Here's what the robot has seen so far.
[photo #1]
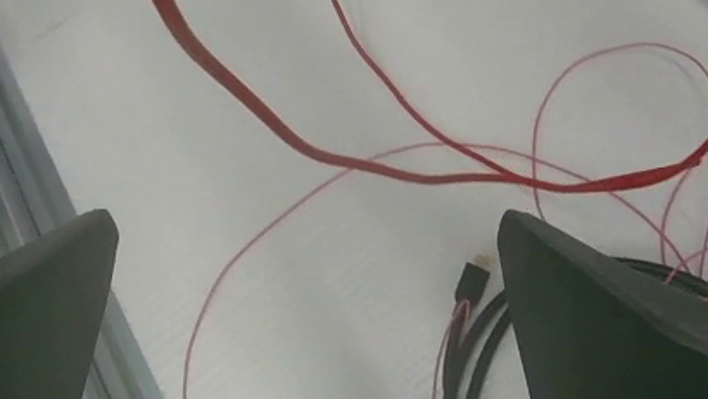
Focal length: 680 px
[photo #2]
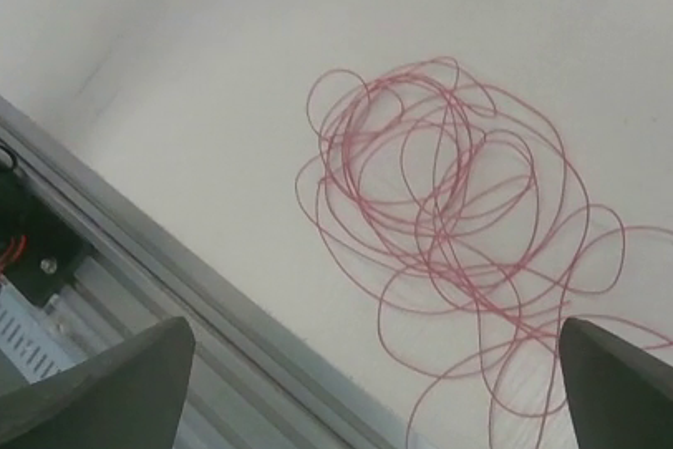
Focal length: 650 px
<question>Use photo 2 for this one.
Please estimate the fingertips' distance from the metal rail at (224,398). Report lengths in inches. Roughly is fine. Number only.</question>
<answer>14</answer>
